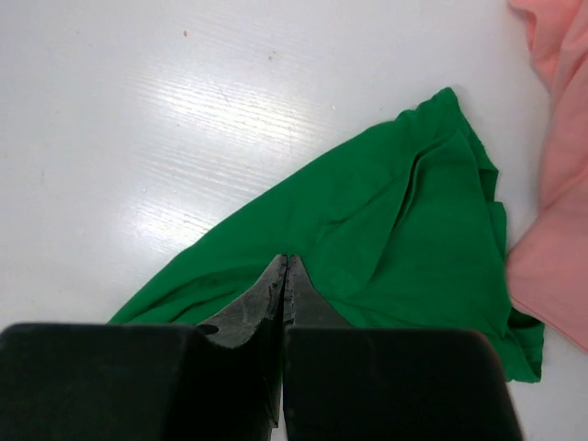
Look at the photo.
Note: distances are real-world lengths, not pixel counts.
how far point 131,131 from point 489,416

Around 36.7 cm

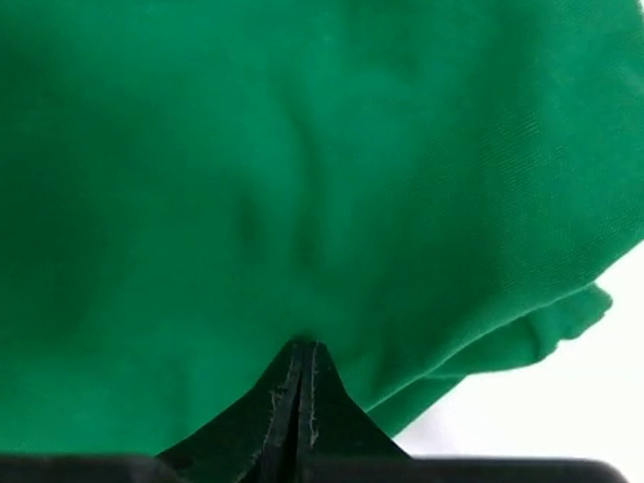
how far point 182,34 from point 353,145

Around 4.1 cm

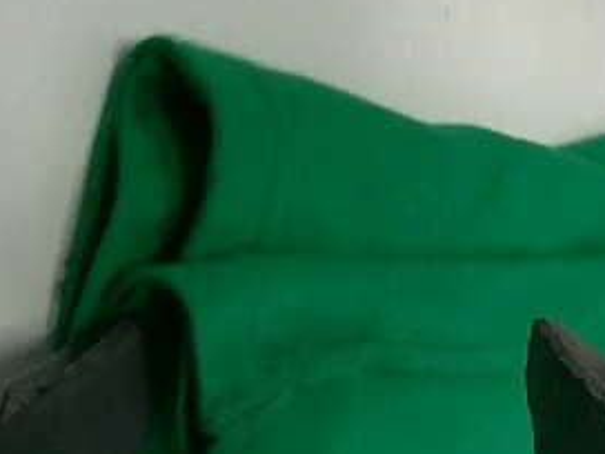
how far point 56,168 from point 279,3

Around 6.1 cm

